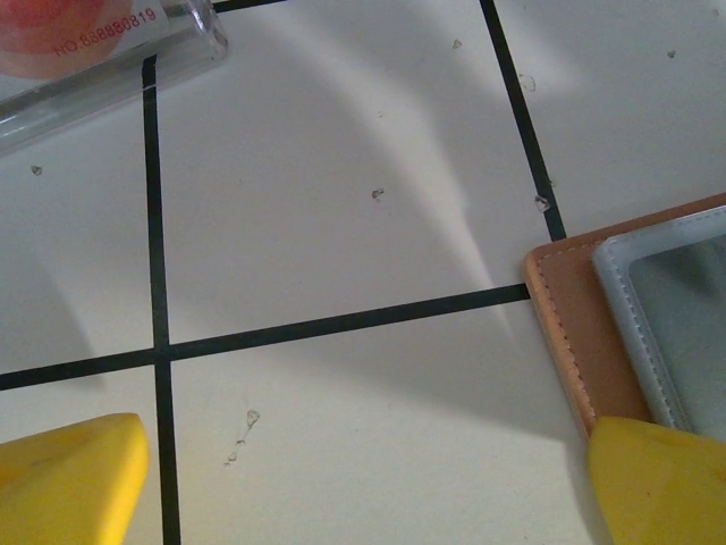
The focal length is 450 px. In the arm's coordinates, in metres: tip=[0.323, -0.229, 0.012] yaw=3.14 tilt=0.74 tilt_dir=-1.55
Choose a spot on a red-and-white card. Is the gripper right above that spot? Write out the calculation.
Red-and-white card: pixel (91, 35)
Where the gripper would land: (367, 436)
Offset right in the image ≈ -0.070 m
Offset up in the image ≈ 0.097 m
Image right, in the arm's axes = (cos(yaw), sin(yaw)) = (cos(3.14), sin(3.14)) = (-1.000, 0.002)
Image up, in the arm's axes = (-sin(yaw), cos(yaw)) = (-0.002, -1.000)
Move = offset right × image right + offset up × image up = -0.070 × (-1.000, 0.002) + 0.097 × (-0.002, -1.000) = (0.070, -0.097) m
New position = tip + move = (0.323, -0.229) + (0.070, -0.097) = (0.393, -0.326) m
Distance to move = √(0.070² + (-0.097)²) = 0.120 m
Lined up (within 0.02 m)? 0.120 ≥ 0.02, so no
